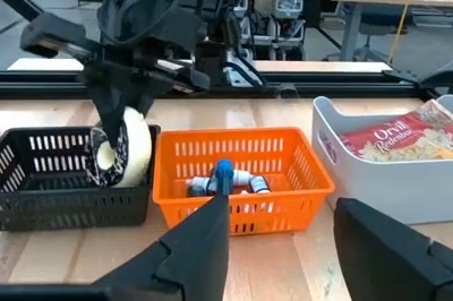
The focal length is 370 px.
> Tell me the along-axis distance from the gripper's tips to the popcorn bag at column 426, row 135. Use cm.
27.7 centimeters
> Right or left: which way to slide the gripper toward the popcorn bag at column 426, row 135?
right
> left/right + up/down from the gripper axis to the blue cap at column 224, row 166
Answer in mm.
31 millimeters to the left, 89 millimeters down
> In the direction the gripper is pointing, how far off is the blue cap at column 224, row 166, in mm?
233 millimeters
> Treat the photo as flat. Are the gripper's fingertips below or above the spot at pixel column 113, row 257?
above
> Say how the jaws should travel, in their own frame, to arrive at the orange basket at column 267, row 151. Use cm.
1.3 centimeters to the right, 9.0 centimeters down, 27.8 centimeters forward
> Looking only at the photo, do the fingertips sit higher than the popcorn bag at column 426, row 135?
no
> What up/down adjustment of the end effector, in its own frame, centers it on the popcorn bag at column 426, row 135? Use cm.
7.1 centimeters down
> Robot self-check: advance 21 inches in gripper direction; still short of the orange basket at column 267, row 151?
no
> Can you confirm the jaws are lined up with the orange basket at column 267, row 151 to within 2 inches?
no
